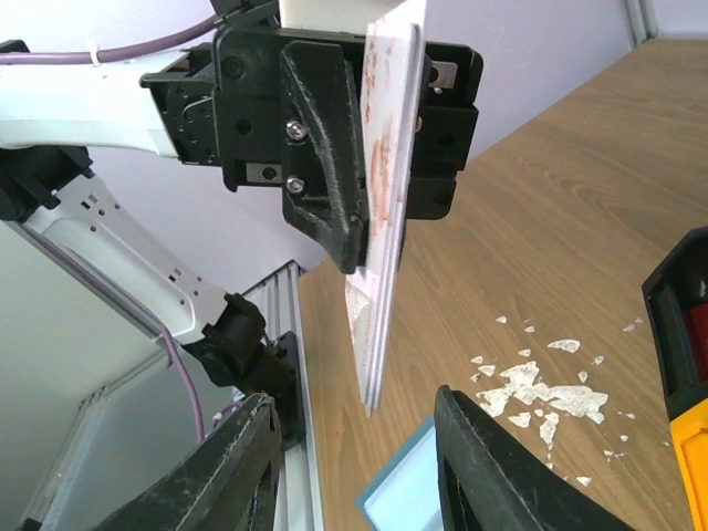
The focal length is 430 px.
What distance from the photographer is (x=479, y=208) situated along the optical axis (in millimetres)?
616

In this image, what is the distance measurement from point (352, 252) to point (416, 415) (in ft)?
1.164

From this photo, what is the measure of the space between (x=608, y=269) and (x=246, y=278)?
0.631 m

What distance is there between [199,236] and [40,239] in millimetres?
266

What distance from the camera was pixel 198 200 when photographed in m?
0.753

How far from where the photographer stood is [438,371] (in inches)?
17.63

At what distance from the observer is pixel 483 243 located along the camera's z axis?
21.86 inches

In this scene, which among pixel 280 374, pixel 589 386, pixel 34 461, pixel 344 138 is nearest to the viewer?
pixel 344 138

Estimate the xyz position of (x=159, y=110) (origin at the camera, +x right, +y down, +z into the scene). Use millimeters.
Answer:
(-119, -96, 262)

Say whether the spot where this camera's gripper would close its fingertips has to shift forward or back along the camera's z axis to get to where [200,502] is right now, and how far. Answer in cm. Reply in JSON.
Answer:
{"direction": "back", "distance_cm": 4.0}

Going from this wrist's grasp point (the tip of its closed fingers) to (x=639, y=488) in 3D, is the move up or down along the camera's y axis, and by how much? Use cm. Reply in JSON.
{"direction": "down", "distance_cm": 11.2}

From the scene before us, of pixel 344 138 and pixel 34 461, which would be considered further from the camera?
pixel 34 461

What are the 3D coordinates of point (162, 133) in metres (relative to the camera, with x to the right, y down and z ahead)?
(-0.123, -0.085, 0.273)

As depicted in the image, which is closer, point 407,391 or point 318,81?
point 318,81

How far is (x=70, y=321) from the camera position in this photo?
83.9 cm

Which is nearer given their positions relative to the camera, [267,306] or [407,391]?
[407,391]

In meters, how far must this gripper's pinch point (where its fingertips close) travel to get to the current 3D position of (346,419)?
0.397

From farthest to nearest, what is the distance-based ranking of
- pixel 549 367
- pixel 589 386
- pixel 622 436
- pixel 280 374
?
pixel 280 374 > pixel 549 367 > pixel 589 386 > pixel 622 436

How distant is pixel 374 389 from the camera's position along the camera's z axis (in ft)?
0.334

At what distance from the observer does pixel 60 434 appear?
88.8cm

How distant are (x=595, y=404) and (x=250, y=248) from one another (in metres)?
0.634

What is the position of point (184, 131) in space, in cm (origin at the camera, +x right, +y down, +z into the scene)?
(-10.5, -8.3, 26.3)

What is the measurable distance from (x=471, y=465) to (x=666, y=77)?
2.370ft

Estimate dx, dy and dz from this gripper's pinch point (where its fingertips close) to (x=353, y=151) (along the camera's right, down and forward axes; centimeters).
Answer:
(-0.1, -6.4, 2.0)

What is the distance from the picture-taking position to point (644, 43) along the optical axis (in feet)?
2.270

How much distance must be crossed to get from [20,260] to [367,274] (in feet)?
2.911

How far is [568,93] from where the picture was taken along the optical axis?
2.494ft
